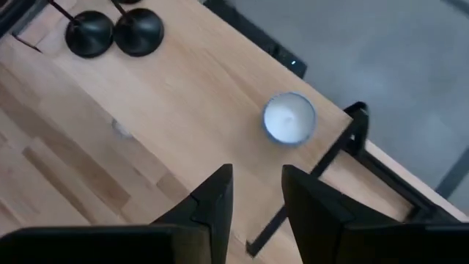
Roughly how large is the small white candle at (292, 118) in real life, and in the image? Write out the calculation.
Real span ≈ 5.9 cm
Edges: (263, 118), (316, 118)
Span in pixels = 316 − 263 = 53 px
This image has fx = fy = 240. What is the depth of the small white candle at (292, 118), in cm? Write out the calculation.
Depth = focal length × real span ÷ span in pixels = 240 × 5.9 ÷ 53 = 26.7 cm
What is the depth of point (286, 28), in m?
1.337
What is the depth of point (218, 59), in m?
0.317
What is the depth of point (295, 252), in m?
0.413
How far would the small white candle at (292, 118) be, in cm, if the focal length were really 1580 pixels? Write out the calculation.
Depth = focal length × real span ÷ span in pixels = 1580 × 5.9 ÷ 53 = 175.9 cm
